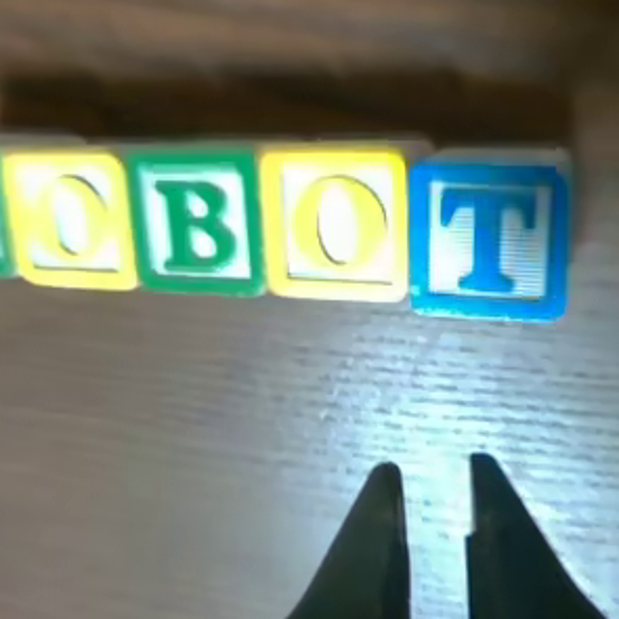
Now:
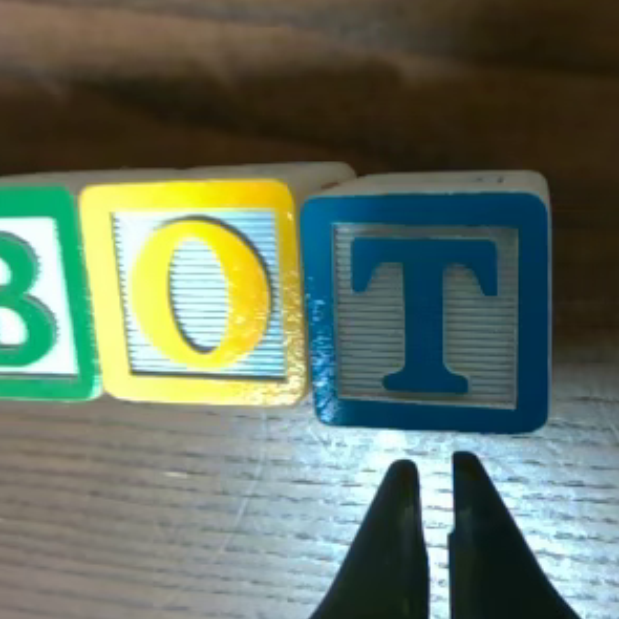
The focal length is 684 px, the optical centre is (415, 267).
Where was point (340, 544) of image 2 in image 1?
[410, 415]
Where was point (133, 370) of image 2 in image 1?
[289, 276]
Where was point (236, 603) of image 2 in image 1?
[330, 459]
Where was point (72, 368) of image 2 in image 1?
[246, 273]
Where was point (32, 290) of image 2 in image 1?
[223, 221]
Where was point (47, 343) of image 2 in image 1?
[230, 256]
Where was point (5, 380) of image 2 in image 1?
[198, 281]
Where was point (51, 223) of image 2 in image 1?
[238, 177]
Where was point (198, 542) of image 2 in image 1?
[304, 413]
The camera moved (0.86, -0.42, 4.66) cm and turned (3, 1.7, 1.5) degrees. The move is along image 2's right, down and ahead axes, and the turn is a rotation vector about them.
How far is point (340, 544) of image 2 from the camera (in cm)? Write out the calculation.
Match in image 1: (410, 415)
Lens distortion: small
Without the rotation = (410, 415) rotated by (-3, -1.7, -1.5) degrees = (394, 453)
Parallax in y = 453 − 544 = -91 px
Pixels from centre = 453 − 267 = 186 px
Depth = (focal length × move down − pixels from centre × move ahead) / parallax = (684 × (-0.42) − 186 × 4.66) / (-91) = (-287.28 − 866.76) / (-91) = -1154.04 / (-91) = 12.7 cm
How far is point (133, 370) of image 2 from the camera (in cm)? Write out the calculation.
Match in image 1: (289, 276)
Lens distortion: small
Without the rotation = (289, 276) rotated by (-3, -1.7, -1.5) degrees = (268, 316)
Parallax in x = 268 − 133 = 135 px
Pixels from centre = 268 − 415 = -147 px
Depth = (focal length × move right − pixels from centre × move ahead) / parallax = (684 × 0.86 − (-147) × 4.66) / 135 = (588.24 − (-685.02)) / 135 = 1273.26 / 135 = 9.4 cm
